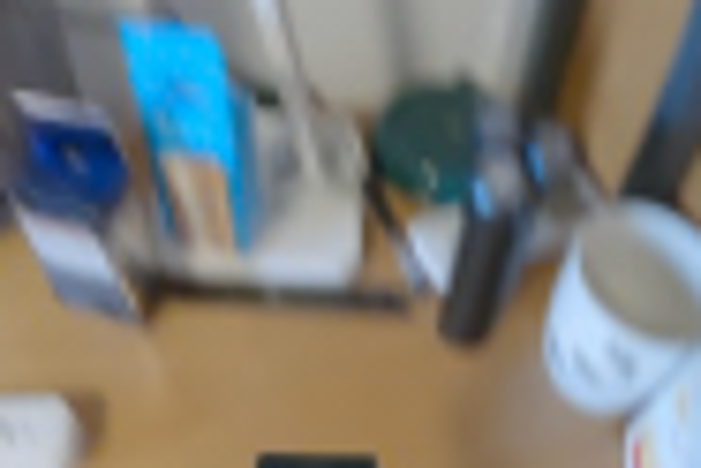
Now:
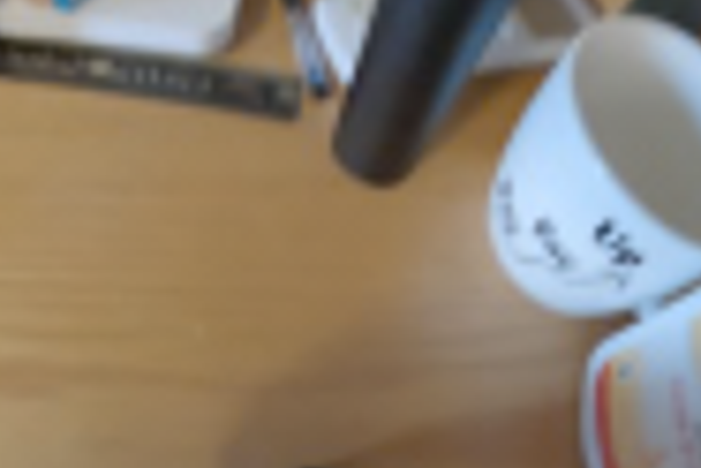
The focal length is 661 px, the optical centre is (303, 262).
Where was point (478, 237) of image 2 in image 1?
[540, 375]
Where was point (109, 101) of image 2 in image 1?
[281, 317]
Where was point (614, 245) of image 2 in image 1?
[620, 361]
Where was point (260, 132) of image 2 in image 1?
[386, 327]
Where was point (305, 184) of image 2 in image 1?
[423, 357]
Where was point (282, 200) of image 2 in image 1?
[410, 369]
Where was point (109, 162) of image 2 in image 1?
[290, 358]
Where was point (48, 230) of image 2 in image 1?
[258, 407]
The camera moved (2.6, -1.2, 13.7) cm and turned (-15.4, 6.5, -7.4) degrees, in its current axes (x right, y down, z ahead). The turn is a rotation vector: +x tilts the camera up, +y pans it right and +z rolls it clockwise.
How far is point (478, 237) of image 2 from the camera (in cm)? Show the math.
In image 1: (540, 375)
Lens distortion: too large to triangulate
Depth ~ 26.8 cm
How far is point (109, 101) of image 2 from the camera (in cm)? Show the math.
In image 1: (281, 317)
Lens distortion: too large to triangulate
Depth ~ 27.0 cm
